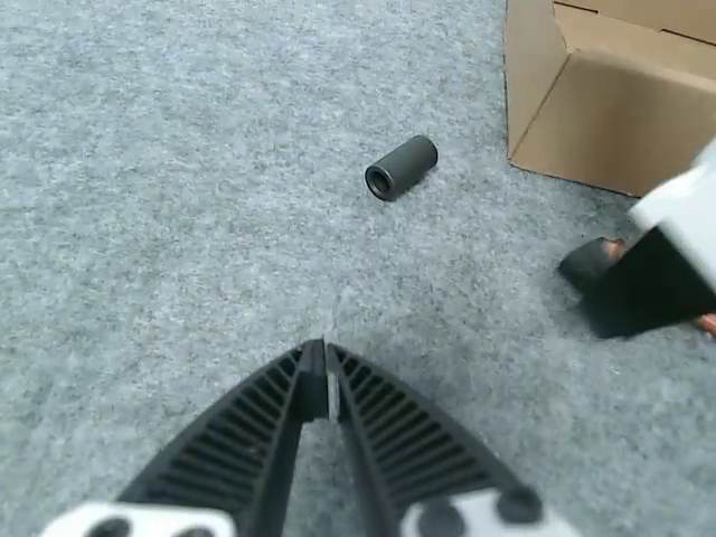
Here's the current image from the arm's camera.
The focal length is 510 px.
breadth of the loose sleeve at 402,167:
0.015 m.
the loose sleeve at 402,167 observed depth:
0.190 m.
